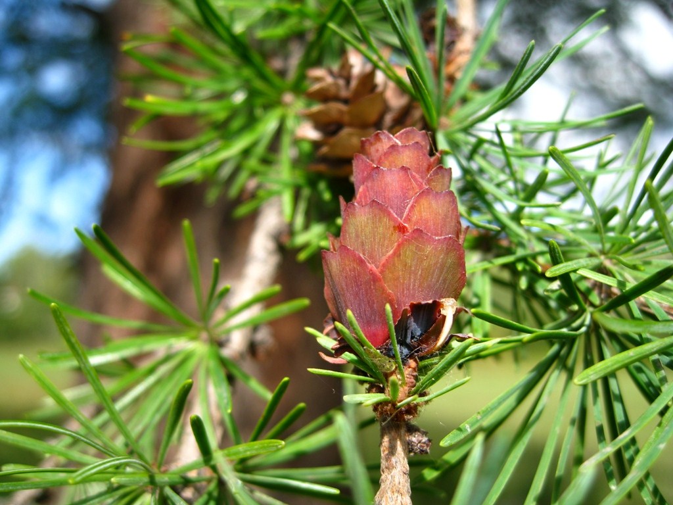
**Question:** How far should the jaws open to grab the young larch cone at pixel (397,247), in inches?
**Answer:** I'd estimate 0.6 inches.

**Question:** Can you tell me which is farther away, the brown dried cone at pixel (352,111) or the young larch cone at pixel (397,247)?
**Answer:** The brown dried cone, by depth.

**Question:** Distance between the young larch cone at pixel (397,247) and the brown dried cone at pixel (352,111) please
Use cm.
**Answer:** I get 4.5 centimeters.

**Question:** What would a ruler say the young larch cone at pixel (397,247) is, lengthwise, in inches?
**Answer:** Somewhere around 1.1 inches.

